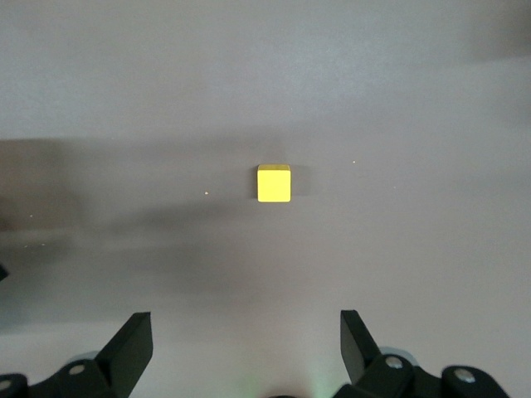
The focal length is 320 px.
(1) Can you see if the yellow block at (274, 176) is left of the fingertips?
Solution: Nope
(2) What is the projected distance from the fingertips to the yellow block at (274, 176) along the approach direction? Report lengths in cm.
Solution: Approx. 32.8 cm
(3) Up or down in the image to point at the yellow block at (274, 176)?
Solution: Up
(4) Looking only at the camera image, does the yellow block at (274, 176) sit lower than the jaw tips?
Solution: Nope
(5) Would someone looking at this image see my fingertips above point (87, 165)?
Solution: Nope
